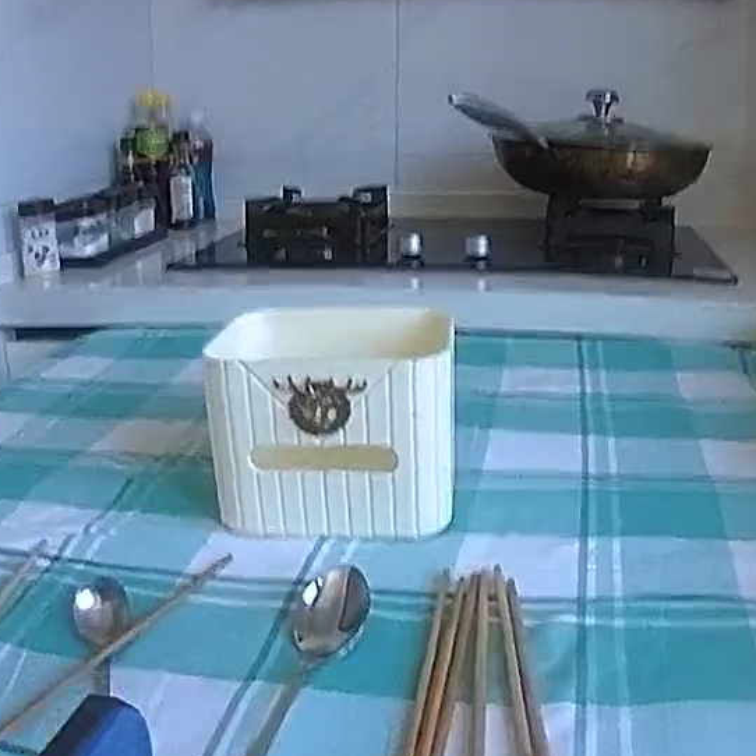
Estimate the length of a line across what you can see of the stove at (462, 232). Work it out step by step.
Physical size: about 69.6 cm
Edge pixels: (244, 227), (701, 238)
Apparent size = sqrt((701 - 244)^2 + (238 - 227)^2) = 457 px
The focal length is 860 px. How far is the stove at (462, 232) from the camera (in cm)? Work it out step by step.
Depth = focal length * physical size / apparent size = 860 * 69.6 / 457 = 131.0 cm
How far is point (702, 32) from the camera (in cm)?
133.8
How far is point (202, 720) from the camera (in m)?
0.392
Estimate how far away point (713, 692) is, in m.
0.420
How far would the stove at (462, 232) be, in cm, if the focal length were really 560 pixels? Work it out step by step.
Depth = focal length * physical size / apparent size = 560 * 69.6 / 457 = 85.3 cm
